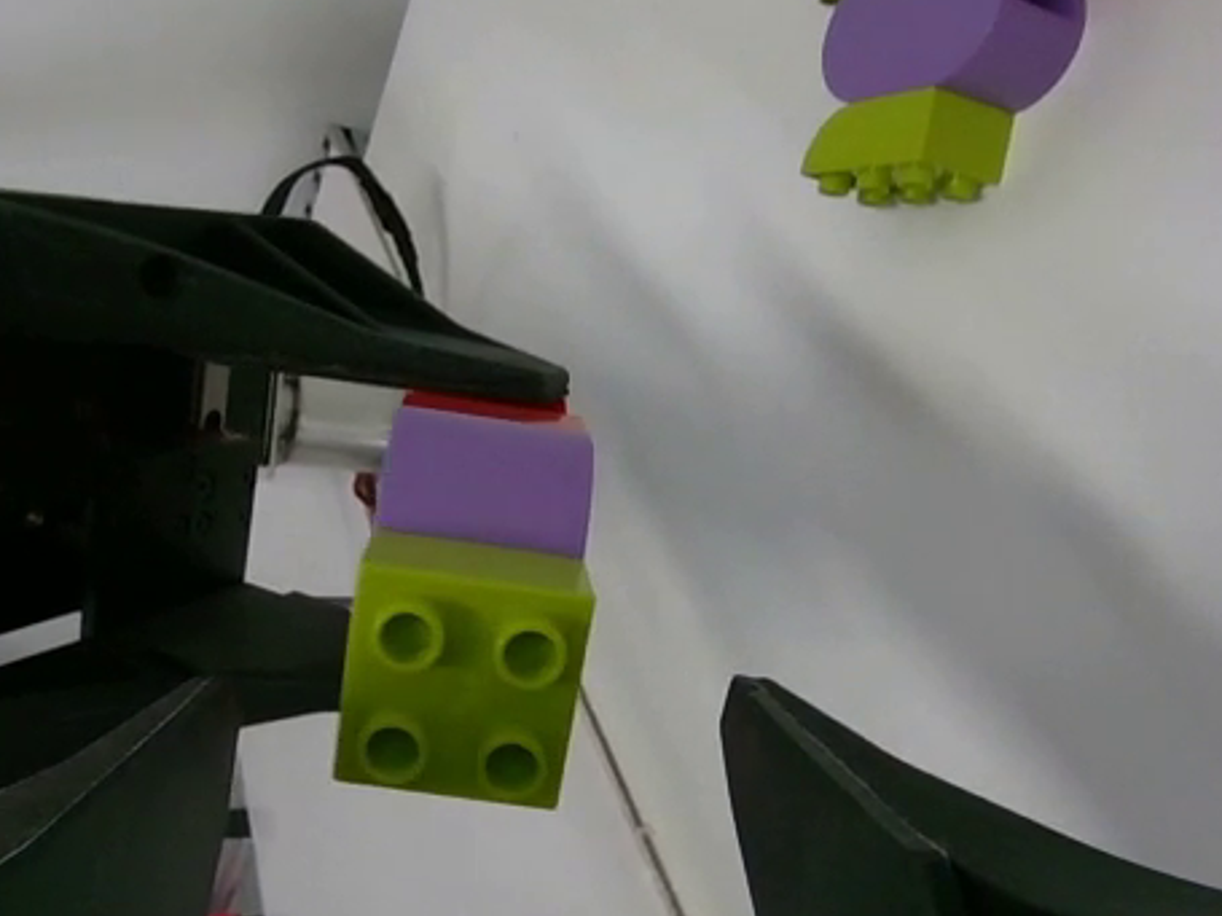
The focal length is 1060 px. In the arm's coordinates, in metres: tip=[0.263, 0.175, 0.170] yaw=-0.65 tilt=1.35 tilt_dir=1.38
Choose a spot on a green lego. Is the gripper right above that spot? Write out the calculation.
Green lego: pixel (468, 632)
Spot straight below the gripper: (1217, 721)
Error right in the image ≈ 0.009 m (as if seen from straight overhead; perspective puts the point's pixel left of the landing spot)
Error up in the image ≈ 0.009 m
Image right, in the arm's axes = (cos(yaw), sin(yaw)) = (cos(-0.65), sin(-0.65)) = (0.796, -0.605)
Image up, in the arm's axes = (-sin(yaw), cos(yaw)) = (0.605, 0.796)
Move = error right * image right + error up * image up = 0.009 * (0.796, -0.605) + 0.009 * (0.605, 0.796) = (0.013, 0.002) m
Target = tip + move = (0.263, 0.175) + (0.013, 0.002) = (0.276, 0.177) m
Length of the move = sqrt(0.013^2 + 0.002^2) = 0.013 m
Lined up (within 0.02 m)? 0.013 < 0.02, so yes
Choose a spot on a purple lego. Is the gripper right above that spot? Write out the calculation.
Purple lego: pixel (946, 14)
Spot straight below the gripper: (1217, 721)
Error right in the image ≈ -0.021 m
Error up in the image ≈ 0.181 m
Image right, in the arm's axes = (cos(yaw), sin(yaw)) = (cos(-0.65), sin(-0.65)) = (0.796, -0.605)
Image up, in the arm's axes = (-sin(yaw), cos(yaw)) = (0.605, 0.796)
Move = error right * image right + error up * image up = -0.021 * (0.796, -0.605) + 0.181 * (0.605, 0.796) = (0.093, 0.157) m
Target = tip + move = (0.263, 0.175) + (0.093, 0.157) = (0.356, 0.332) m
Length of the move = sqrt(0.093^2 + 0.157^2) = 0.182 m
Lined up (within 0.02 m)? 0.182 >= 0.02, so no
